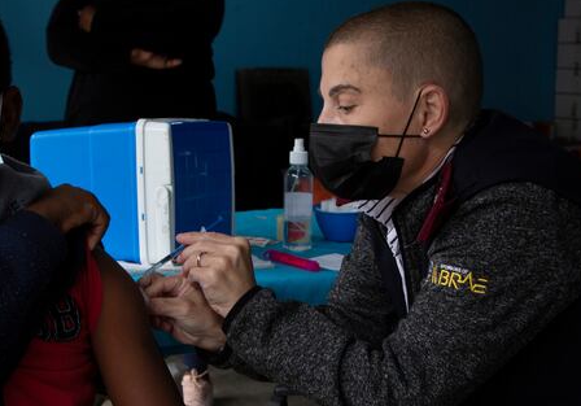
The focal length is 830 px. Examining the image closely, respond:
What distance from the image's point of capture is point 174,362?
128 inches

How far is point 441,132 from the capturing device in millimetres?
1392

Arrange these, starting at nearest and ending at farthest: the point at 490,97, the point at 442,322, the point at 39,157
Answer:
the point at 442,322
the point at 39,157
the point at 490,97

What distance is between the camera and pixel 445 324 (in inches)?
46.2

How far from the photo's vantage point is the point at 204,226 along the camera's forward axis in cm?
206

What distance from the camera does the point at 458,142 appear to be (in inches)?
54.9

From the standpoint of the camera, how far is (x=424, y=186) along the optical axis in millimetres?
1428

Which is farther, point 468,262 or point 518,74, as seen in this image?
point 518,74

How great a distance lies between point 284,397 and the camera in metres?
3.29

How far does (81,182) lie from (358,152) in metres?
0.98

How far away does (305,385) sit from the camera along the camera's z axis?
48.3 inches

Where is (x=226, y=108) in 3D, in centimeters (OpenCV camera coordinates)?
(-49, -73, 641)

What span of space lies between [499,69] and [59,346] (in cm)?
746

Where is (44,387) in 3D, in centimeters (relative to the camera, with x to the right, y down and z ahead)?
(-32, 24, 107)

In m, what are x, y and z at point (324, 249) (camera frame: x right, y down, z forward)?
(0.09, 0.12, 2.21)

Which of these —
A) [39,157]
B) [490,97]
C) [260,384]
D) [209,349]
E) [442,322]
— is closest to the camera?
[442,322]

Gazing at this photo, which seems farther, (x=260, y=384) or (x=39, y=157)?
(x=260, y=384)

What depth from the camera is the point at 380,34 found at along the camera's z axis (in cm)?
137

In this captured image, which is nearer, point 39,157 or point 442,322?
point 442,322

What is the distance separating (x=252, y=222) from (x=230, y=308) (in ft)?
4.07

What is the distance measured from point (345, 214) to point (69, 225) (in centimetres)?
131

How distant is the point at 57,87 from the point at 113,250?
381 centimetres

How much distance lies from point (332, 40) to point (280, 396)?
2.11 m
